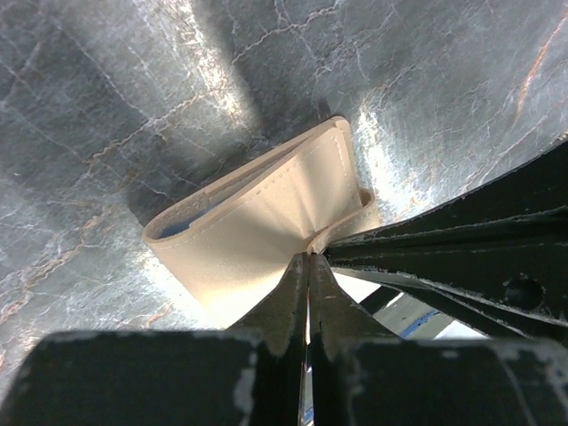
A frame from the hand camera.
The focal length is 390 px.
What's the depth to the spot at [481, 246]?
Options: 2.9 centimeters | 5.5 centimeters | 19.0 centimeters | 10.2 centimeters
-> 10.2 centimeters
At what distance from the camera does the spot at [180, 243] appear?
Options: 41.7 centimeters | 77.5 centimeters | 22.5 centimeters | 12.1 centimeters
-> 12.1 centimeters
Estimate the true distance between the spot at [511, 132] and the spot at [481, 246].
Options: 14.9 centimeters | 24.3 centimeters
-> 14.9 centimeters
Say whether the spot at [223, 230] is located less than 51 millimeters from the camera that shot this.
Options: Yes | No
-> No
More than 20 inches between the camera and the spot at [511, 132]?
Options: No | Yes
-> No
